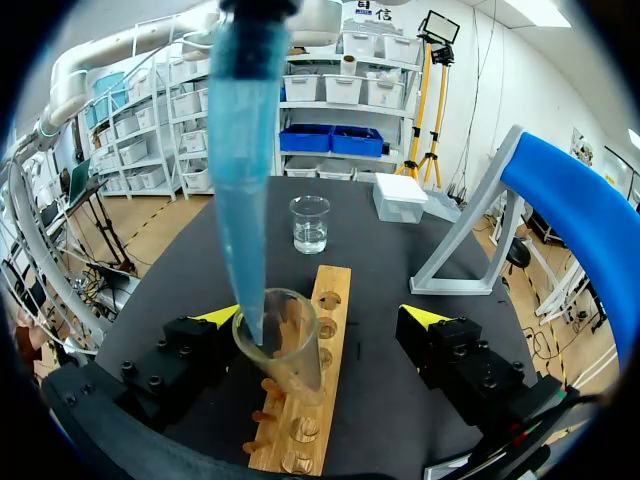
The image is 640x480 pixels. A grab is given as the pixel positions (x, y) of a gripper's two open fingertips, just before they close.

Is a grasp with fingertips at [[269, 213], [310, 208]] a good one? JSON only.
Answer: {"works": false, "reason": "slips"}

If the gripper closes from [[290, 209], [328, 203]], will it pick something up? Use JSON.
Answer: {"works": false, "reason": "slips"}

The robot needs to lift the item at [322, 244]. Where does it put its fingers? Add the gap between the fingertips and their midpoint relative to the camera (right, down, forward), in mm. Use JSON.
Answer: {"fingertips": [[285, 221], [335, 220]], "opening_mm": 85, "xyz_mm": [-23, -21, 354]}

